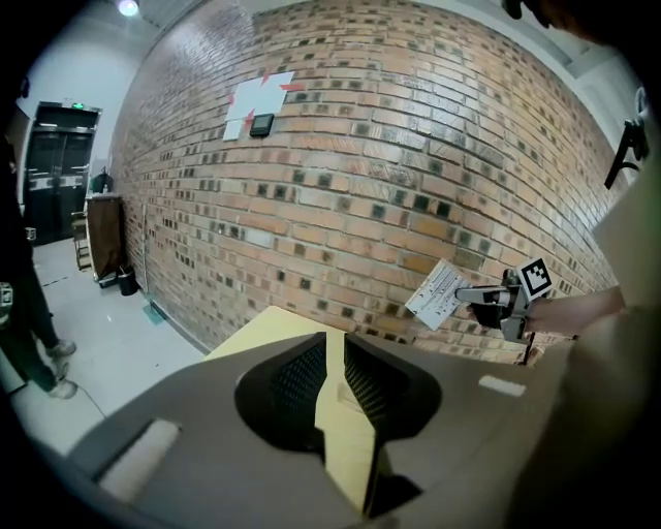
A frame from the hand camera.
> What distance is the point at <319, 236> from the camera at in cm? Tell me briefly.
The camera is separated from the point at <319, 236> by 50.5 centimeters.
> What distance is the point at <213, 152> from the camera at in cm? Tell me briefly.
The camera is separated from the point at <213, 152> by 51.0 centimeters.
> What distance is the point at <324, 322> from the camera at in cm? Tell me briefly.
The camera is separated from the point at <324, 322> by 58.0 centimeters.
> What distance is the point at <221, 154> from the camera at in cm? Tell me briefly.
The camera is separated from the point at <221, 154> by 50.4 centimeters.
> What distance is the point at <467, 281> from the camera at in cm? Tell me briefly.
The camera is separated from the point at <467, 281> by 27.1 centimeters.
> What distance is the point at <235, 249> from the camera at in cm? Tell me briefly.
The camera is separated from the point at <235, 249> by 59.0 centimeters.
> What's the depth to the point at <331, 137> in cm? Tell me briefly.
Looking through the camera, the point at <331, 137> is about 42.0 centimeters away.
